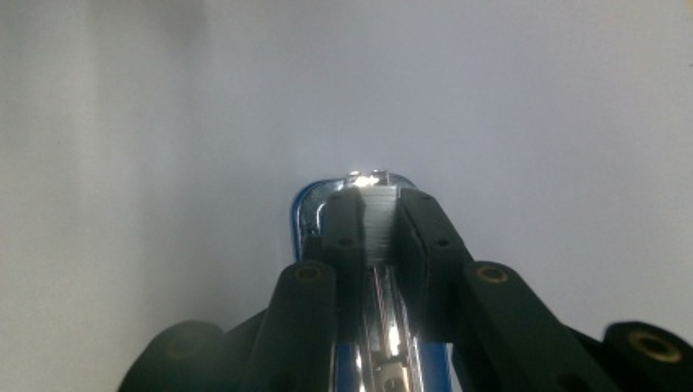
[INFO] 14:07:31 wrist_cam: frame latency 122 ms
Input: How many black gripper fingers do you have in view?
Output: There are two black gripper fingers in view.
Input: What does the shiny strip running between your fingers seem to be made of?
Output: Shiny metal
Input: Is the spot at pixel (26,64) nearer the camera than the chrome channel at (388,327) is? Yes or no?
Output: no
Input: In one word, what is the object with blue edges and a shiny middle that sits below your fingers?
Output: Stapler
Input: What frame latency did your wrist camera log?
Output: 122 ms
